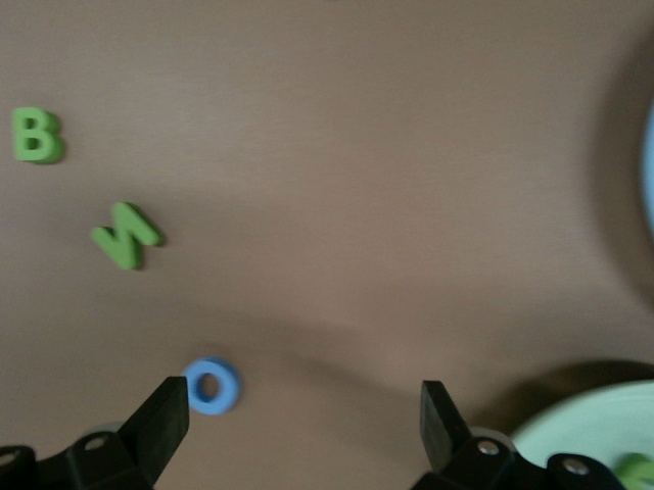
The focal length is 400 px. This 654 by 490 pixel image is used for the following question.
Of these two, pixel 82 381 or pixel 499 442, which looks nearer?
pixel 499 442

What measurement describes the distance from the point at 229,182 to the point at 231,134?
2.7cm

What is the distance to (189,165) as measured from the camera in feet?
0.753

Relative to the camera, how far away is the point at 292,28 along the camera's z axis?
0.217 m

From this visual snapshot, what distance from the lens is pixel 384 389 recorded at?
22.7cm

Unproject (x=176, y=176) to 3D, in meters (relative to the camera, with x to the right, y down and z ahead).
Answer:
(-0.090, -0.043, 0.231)

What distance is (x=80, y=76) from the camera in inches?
9.16

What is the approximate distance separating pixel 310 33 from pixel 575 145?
6.07 inches

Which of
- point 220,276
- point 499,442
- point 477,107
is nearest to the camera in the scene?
point 499,442

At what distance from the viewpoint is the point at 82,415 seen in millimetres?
250

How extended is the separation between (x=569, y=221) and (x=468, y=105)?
0.082 meters

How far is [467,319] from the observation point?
21.9 centimetres

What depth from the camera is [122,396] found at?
0.246 m

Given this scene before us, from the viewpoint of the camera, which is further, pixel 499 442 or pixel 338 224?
pixel 338 224

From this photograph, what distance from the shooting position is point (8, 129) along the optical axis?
0.240 meters

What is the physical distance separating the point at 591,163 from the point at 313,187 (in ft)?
0.484

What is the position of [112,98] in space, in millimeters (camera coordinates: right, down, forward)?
(-128, -89, 232)

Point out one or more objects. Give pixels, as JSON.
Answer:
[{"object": "small blue foam ring", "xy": [212, 386]}]
